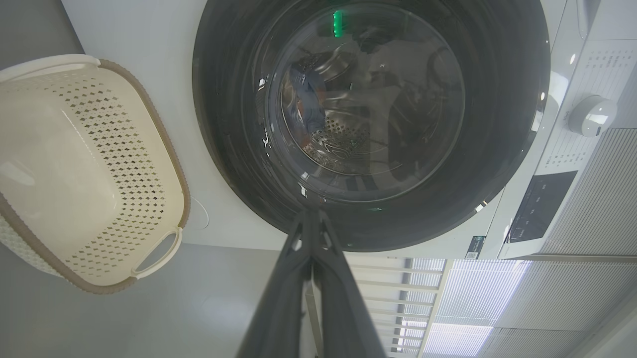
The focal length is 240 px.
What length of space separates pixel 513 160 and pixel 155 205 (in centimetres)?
58.5

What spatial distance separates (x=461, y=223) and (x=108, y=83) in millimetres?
562

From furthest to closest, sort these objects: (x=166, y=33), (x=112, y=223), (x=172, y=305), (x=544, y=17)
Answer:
(x=172, y=305) → (x=112, y=223) → (x=166, y=33) → (x=544, y=17)

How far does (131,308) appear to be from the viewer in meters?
0.465

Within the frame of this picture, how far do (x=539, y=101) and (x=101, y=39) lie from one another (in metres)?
0.625

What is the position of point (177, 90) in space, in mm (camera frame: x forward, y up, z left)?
(379, 131, 222)

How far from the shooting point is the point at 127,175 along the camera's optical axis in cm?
43.2

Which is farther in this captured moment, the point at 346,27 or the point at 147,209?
the point at 147,209

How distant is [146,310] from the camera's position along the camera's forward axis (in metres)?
0.498

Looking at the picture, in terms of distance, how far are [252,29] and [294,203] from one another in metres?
0.265

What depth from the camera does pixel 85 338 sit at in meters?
0.380

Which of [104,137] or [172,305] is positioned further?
[172,305]

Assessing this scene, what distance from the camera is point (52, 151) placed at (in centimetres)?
35.2

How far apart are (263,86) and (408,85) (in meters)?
0.211

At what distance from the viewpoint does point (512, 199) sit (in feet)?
1.253

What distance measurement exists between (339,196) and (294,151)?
112 millimetres

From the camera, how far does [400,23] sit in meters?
0.294

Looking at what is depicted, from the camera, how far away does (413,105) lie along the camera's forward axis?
1.187 ft

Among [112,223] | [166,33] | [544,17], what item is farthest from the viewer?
[112,223]

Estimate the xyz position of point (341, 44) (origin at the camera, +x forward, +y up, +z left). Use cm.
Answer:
(34.1, 18.2, -3.2)

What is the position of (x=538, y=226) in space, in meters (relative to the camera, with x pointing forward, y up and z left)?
(0.413, -0.094, -0.385)

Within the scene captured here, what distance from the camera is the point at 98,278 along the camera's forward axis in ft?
1.052

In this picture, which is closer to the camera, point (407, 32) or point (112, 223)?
point (407, 32)
